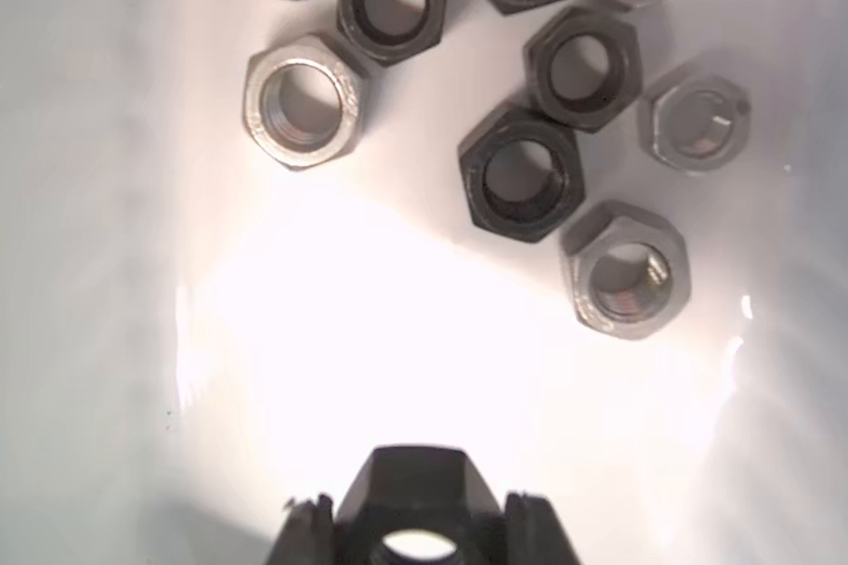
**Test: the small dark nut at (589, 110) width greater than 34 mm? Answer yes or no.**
no

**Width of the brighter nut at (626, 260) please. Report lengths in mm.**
25 mm

